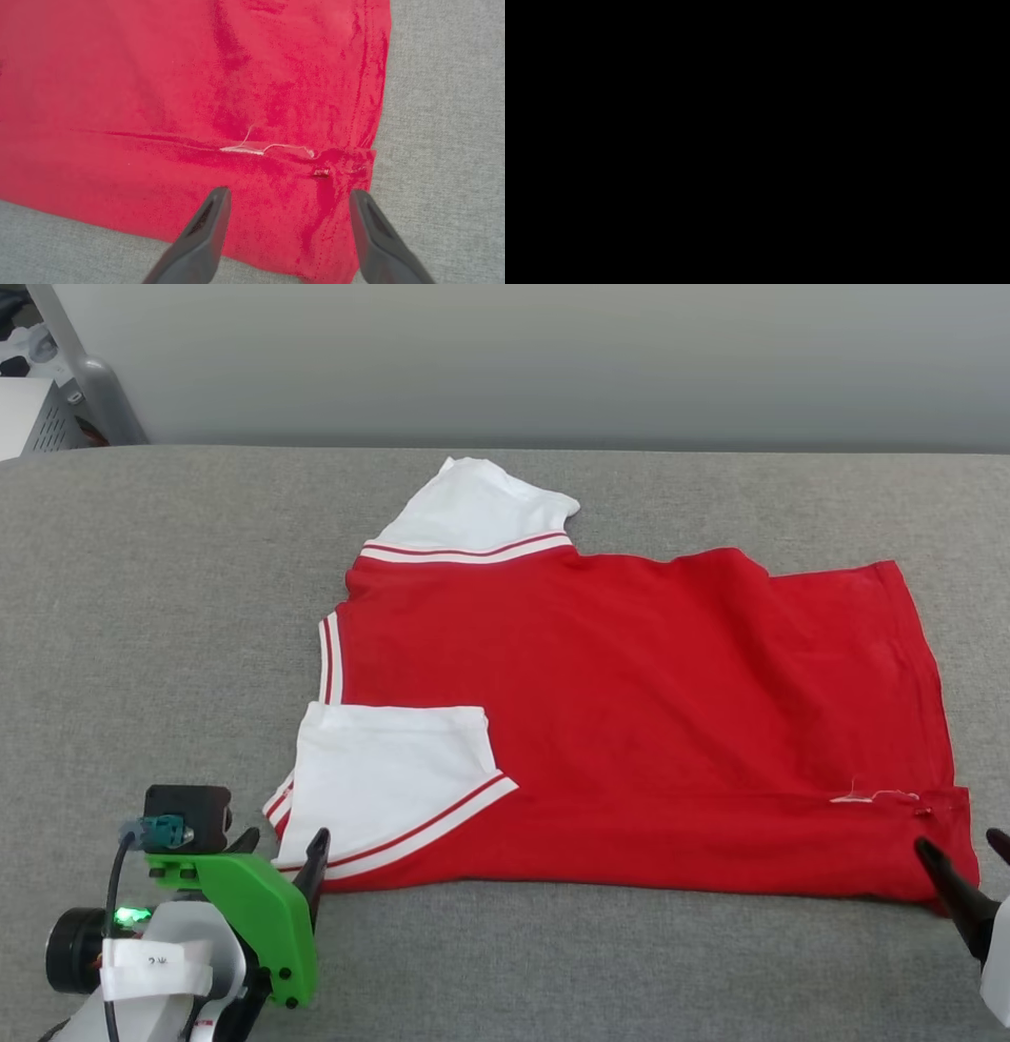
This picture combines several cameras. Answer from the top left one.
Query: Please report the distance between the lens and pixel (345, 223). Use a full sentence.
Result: Pixel (345, 223) lies at roughly 15.3 centimetres from the camera.
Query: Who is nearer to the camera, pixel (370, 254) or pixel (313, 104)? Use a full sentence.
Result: Of pixel (370, 254) and pixel (313, 104), the shallower in depth is pixel (370, 254).
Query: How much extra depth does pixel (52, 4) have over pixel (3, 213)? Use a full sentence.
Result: How much farther pixel (52, 4) is than pixel (3, 213) from the camera: 7.8 centimetres.
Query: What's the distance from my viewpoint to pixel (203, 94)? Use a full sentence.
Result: From the lens, pixel (203, 94) is about 21.5 centimetres away.
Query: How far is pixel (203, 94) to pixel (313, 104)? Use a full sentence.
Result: The direct distance between pixel (203, 94) and pixel (313, 104) works out to 7.7 centimetres.
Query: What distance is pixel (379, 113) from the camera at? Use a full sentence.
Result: The distance between the lens and pixel (379, 113) is 18.1 centimetres.
